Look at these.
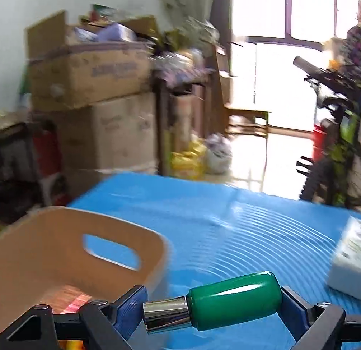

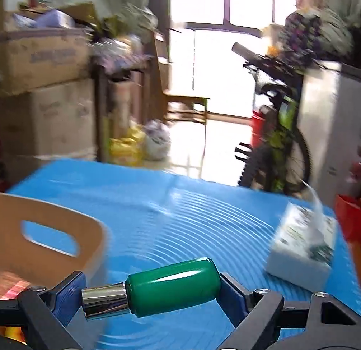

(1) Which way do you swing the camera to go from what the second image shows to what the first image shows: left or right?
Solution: left
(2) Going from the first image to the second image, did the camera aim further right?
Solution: yes
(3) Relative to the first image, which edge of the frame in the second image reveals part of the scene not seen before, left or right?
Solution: right
